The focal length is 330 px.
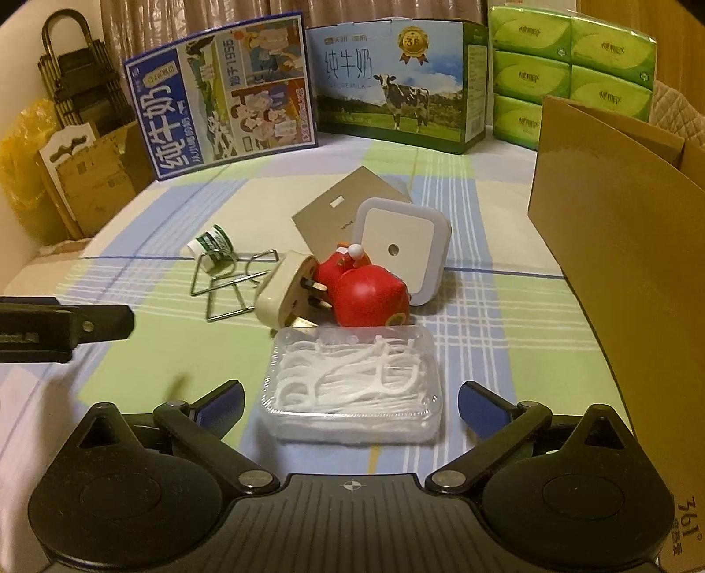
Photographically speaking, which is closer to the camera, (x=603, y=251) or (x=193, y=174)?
(x=603, y=251)

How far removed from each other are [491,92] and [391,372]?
50.9 cm

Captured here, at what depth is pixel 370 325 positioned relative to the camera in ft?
0.58

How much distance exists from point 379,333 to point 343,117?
1.477 feet

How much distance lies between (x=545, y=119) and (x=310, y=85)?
1.085ft

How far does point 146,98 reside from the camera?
1.145 ft

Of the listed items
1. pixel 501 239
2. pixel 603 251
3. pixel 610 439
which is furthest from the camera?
pixel 501 239

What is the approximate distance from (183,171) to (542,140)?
1.642ft

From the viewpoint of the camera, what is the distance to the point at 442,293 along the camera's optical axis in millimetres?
227

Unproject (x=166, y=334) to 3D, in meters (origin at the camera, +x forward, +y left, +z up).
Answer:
(0.218, 0.139, -0.023)

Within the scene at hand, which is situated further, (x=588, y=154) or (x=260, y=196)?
(x=260, y=196)

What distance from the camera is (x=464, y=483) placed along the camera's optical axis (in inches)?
2.18

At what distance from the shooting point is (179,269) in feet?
0.91

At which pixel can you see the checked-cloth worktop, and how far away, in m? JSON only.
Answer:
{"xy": [146, 353], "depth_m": 0.206}

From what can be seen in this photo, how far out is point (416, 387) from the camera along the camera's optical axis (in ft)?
0.49

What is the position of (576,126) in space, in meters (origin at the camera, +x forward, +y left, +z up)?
(0.170, -0.161, 0.128)

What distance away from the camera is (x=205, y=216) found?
1.128 ft

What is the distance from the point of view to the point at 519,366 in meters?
0.18
